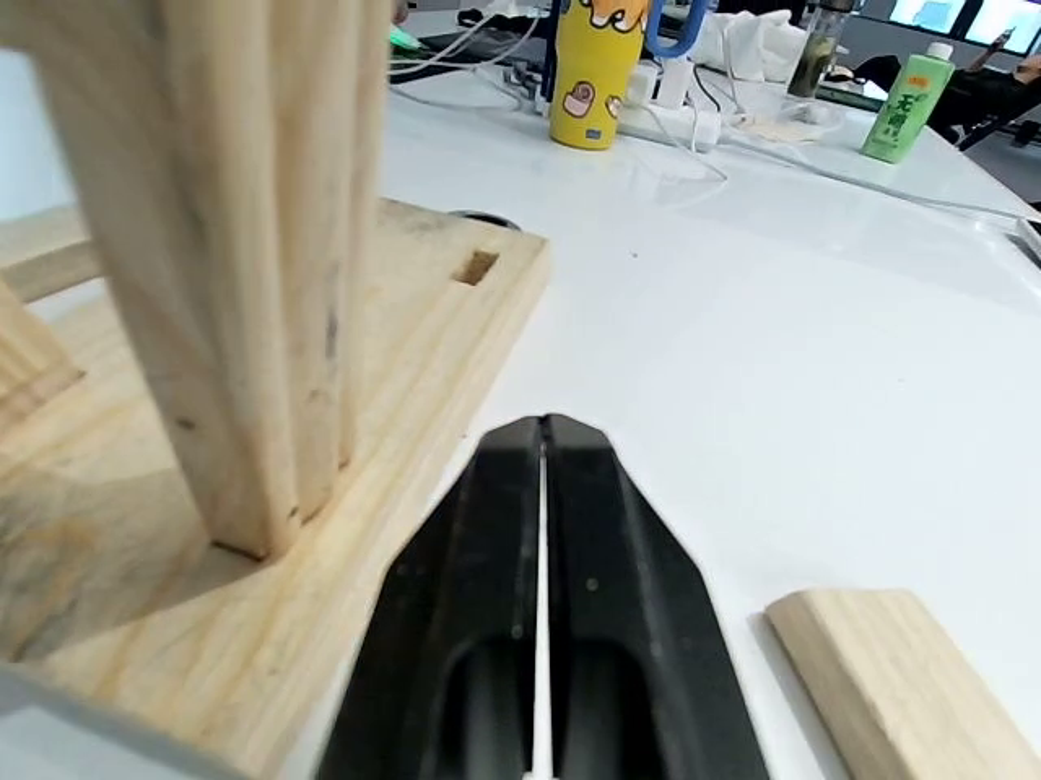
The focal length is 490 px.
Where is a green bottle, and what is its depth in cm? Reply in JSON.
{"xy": [923, 80], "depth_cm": 61.2}
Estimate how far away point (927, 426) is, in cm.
22.9
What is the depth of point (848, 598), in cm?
13.3
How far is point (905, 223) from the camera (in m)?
0.473
